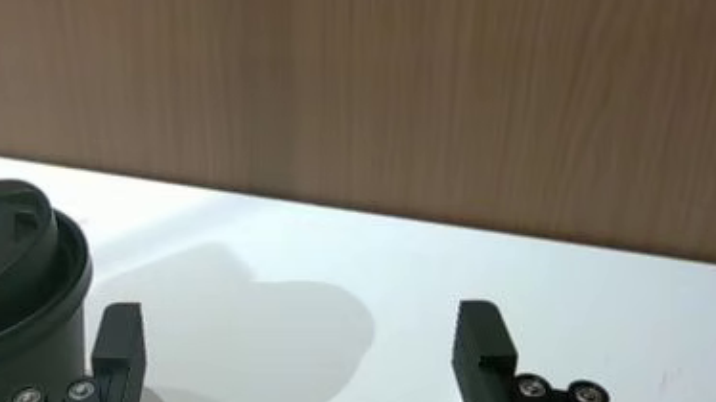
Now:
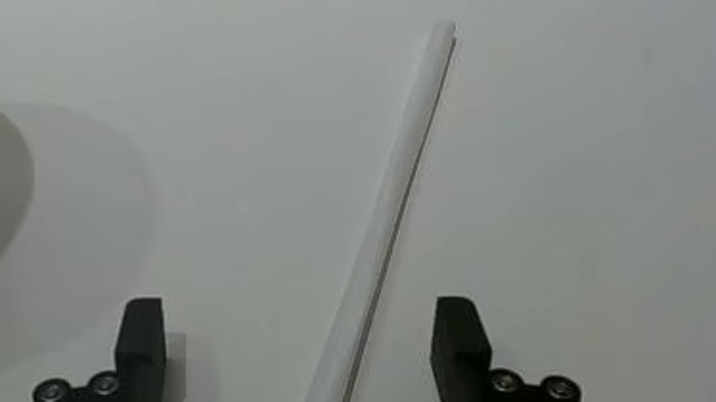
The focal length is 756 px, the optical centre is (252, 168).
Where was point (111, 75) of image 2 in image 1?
[238, 370]
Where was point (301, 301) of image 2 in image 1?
out of view
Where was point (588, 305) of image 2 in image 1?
out of view
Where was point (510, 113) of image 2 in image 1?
out of view
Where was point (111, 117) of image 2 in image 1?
out of view
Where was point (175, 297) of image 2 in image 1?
out of view
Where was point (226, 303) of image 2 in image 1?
out of view
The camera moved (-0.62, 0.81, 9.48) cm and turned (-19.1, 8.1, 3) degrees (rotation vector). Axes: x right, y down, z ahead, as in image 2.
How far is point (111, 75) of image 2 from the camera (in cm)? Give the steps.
Match in image 1: (238, 370)
Lens distortion: small
Without the rotation = (238, 370) rotated by (19.1, -8.1, -3) degrees = (135, 117)
Disparity in y = 117 - 75 = 42 px
Pixels from centre = 117 - 168 = -51 px
Depth = (focal length * move down - pixels from centre * move ahead) / disparity = (756 * 0.81 - (-51) * 9.48) / 42 = (612.36 - (-483.48)) / 42 = 1095.84 / 42 = 26.1 cm
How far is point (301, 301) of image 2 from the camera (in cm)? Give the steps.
Match in image 1: out of view, so can't triangulate
Depth ≈ 19.3 cm
